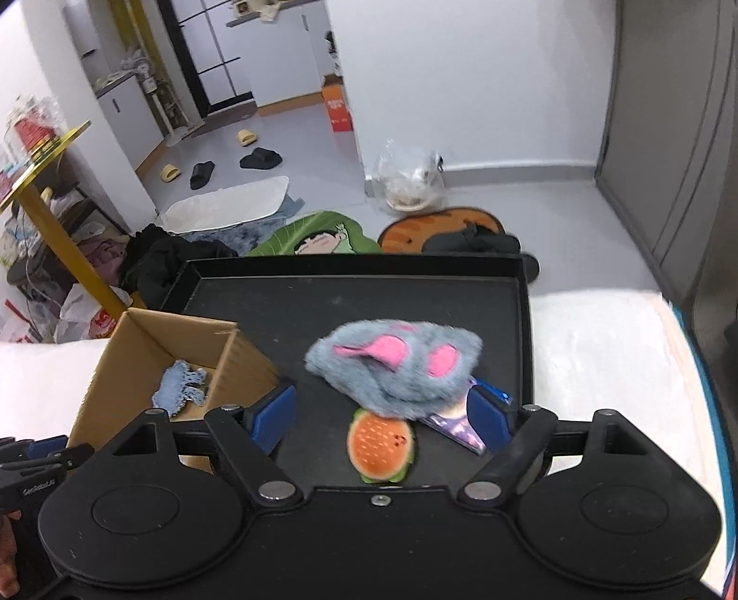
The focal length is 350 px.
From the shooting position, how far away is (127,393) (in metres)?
0.279

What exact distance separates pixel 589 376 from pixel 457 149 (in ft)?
3.357

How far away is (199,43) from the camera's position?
194.7cm

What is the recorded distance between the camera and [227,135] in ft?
6.564

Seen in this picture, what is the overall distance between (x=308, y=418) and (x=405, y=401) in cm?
9.8

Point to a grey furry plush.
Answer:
[395, 366]

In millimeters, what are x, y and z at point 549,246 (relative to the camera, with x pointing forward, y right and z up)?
(962, 550, 166)

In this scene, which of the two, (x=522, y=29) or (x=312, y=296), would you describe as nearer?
(x=312, y=296)

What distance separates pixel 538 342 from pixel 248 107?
2.758 metres

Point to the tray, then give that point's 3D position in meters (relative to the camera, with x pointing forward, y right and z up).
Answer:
(352, 296), at (0.356, -0.017, 0.004)

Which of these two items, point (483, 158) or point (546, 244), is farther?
point (483, 158)

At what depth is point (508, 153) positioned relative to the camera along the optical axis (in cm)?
108.0

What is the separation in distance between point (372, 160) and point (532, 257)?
612 millimetres

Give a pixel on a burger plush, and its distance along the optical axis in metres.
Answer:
[381, 443], 0.238 metres

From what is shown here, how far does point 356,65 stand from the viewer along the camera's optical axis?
34.36 inches

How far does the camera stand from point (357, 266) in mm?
358

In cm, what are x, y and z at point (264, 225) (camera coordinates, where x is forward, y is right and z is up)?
(124.3, -38.7, 27.6)

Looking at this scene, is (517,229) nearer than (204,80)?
Yes

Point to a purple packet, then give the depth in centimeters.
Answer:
[458,427], 24.0 centimeters

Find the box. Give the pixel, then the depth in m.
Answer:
[136,352], 0.294 m

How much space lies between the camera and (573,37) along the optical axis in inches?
27.64

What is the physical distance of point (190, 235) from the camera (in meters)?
1.316
